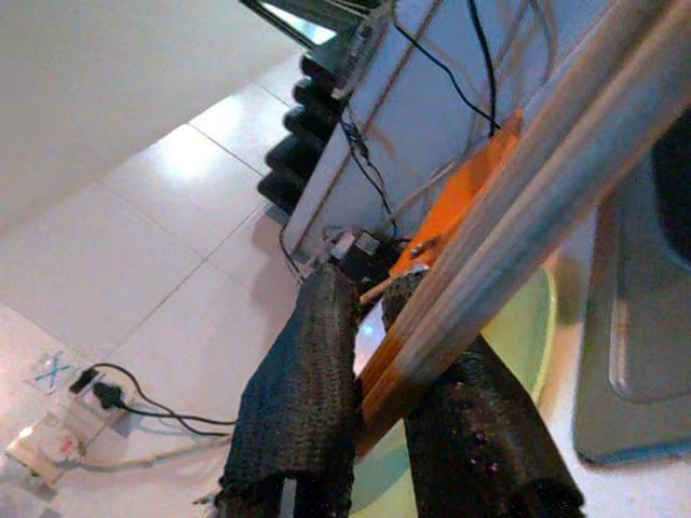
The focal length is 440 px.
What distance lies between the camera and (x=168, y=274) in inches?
31.93

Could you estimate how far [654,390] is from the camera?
0.152 metres

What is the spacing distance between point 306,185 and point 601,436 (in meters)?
0.721

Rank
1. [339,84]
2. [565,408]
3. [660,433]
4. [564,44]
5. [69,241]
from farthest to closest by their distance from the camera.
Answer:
[69,241] → [339,84] → [564,44] → [565,408] → [660,433]

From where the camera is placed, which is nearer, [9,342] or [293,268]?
[9,342]

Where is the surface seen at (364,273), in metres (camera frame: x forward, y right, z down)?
(0.703, 0.030, 0.031)

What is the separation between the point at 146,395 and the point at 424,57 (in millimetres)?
649

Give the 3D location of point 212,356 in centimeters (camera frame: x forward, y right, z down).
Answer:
(76.4, -23.7, 18.1)

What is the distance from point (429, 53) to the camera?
0.516m

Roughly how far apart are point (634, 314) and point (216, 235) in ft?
2.633

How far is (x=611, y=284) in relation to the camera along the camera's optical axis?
0.695ft

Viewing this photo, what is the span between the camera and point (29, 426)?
621mm

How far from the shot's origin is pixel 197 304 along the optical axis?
802 millimetres

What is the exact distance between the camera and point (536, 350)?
0.210 m

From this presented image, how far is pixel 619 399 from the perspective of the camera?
6.41 inches

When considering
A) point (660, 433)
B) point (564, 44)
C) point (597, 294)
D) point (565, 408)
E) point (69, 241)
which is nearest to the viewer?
point (660, 433)

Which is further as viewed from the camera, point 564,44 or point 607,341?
point 564,44

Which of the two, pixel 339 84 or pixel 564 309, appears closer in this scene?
pixel 564 309

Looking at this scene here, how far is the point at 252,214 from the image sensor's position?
939 mm

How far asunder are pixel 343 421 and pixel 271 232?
2.927 ft

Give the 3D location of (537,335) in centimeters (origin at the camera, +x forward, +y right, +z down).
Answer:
(21.7, 9.6, 4.0)

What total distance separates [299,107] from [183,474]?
625 millimetres

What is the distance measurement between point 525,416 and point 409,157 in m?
0.594
